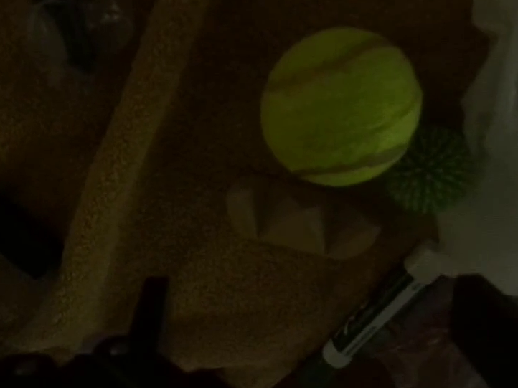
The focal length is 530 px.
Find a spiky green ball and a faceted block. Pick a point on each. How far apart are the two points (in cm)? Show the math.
Spiky green ball: pixel (430, 171), depth ≈ 22.5 cm
Faceted block: pixel (301, 217), depth ≈ 24.9 cm
Gap across the image ≈ 5.5 cm
Depth gap = 24.9 - 22.5 = 2.4 cm
Total distance = √(gap across the image² + depth gap²) = √(5.5² + 2.4²) = 6.0 cm
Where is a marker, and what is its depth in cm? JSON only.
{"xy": [384, 306], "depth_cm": 27.6}
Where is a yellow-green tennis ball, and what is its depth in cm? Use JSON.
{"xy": [341, 106], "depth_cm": 18.8}
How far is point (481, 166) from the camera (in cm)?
22.1
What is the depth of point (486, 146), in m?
0.21
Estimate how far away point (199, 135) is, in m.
0.26
